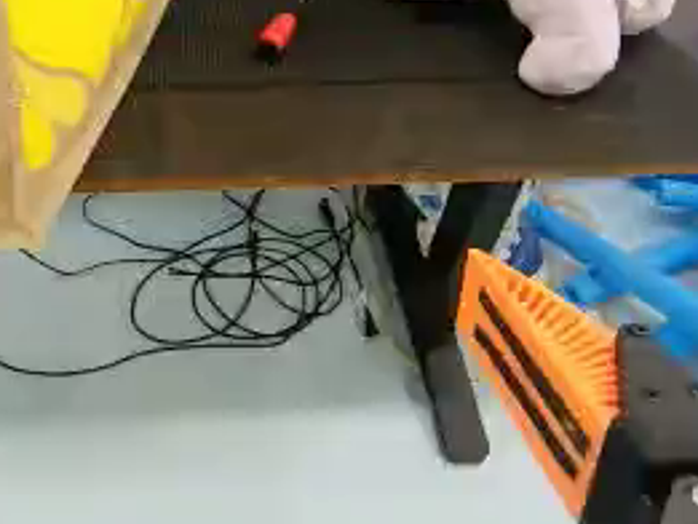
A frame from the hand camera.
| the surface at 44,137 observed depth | 36.4 centimeters. |
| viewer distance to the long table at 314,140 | 54.1 centimeters. |
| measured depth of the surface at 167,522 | 94.6 centimeters. |
